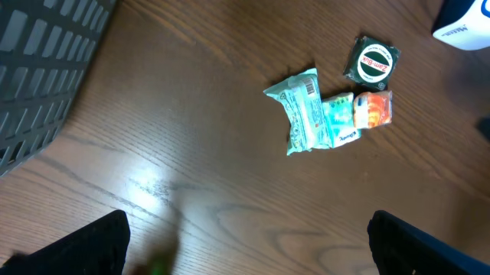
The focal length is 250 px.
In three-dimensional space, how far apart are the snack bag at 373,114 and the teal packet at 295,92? 12.1 cm
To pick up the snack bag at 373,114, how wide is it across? 5.8 cm
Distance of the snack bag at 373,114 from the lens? 35.9 cm
